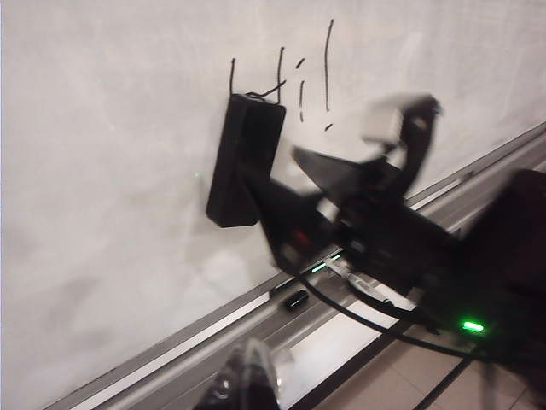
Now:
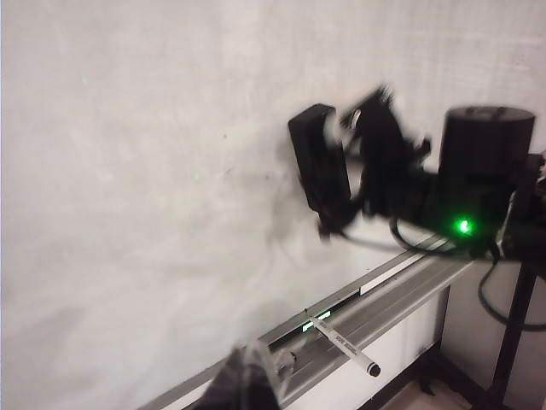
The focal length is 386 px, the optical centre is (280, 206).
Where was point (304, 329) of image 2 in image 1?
[315, 270]
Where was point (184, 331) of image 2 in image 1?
[194, 272]
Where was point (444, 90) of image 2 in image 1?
[466, 13]
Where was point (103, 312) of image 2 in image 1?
[109, 252]
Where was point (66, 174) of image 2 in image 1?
[57, 103]
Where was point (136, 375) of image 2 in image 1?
[147, 315]
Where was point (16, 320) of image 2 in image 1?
[19, 261]
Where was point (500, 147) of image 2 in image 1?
moved
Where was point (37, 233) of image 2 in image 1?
[32, 168]
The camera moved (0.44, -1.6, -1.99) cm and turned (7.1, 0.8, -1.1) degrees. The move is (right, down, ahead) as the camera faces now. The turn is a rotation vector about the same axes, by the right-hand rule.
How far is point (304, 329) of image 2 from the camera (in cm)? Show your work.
Match in image 1: (315, 270)
Lens distortion: small
With the camera's turn undone = (315, 270) rotated by (-7.1, -0.8, 1.1) degrees = (309, 321)
Disparity in y = 321 - 329 = -8 px, too small to triangulate
Depth by eye ≈ 54.5 cm
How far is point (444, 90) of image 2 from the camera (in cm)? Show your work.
Match in image 1: (466, 13)
Lens distortion: small
With the camera's turn undone = (466, 13) rotated by (-7.1, -0.8, 1.1) degrees = (453, 74)
Disparity in y = 74 - 90 = -16 px
Pixels from centre = 74 - 206 = -132 px
Depth = (focal length * move down - pixels from centre * move ahead) / disparity = (386 * (-1.6) - (-132) * (-1.99)) / (-16) = (-617.6 - 262.68) / (-16) = -880.28 / (-16) = 55.0 cm
